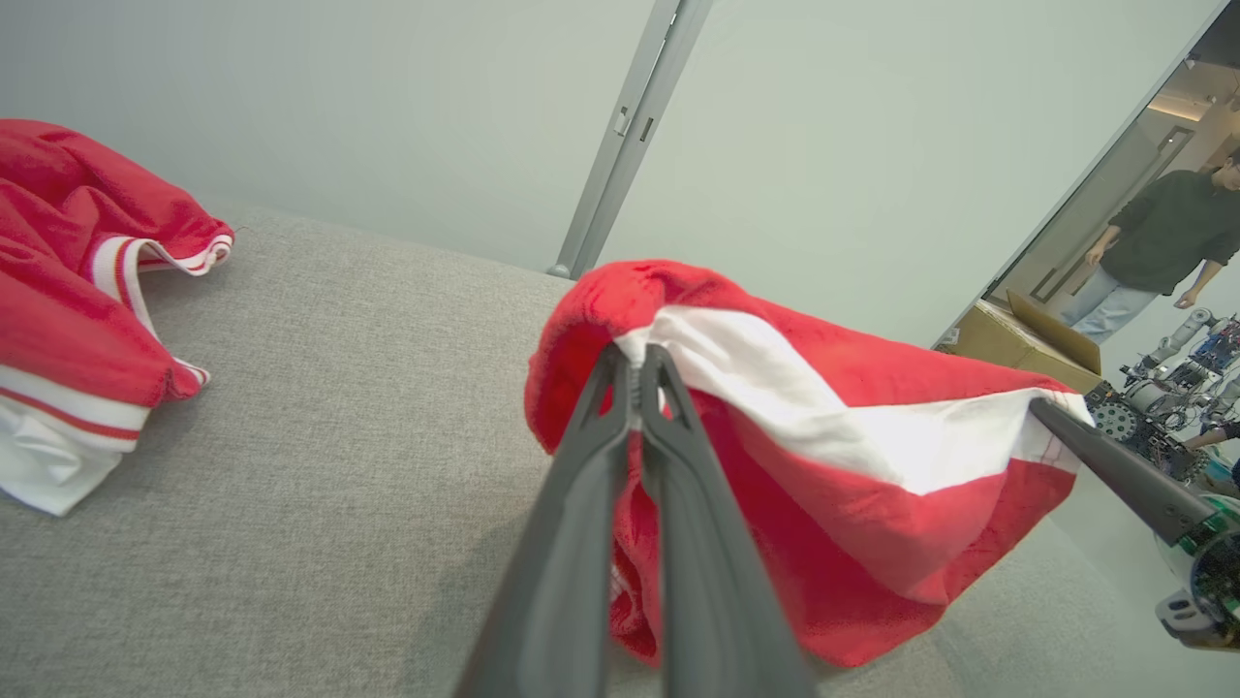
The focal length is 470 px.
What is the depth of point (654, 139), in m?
0.67
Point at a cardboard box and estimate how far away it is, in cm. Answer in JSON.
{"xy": [1022, 340], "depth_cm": 101.8}
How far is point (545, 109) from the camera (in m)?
0.58
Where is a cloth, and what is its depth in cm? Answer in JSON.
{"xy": [101, 224], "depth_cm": 19.3}
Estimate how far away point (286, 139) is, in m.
0.48
